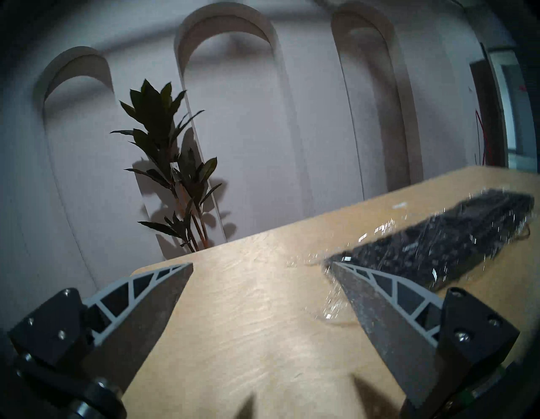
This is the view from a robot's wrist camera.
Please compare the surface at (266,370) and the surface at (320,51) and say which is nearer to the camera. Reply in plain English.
That would be the surface at (266,370).
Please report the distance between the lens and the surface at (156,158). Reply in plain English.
1.27 m or so.
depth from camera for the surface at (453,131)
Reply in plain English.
Around 2.08 m.
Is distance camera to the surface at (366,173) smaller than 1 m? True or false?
false
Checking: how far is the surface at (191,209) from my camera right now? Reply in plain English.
Approximately 1.48 m.
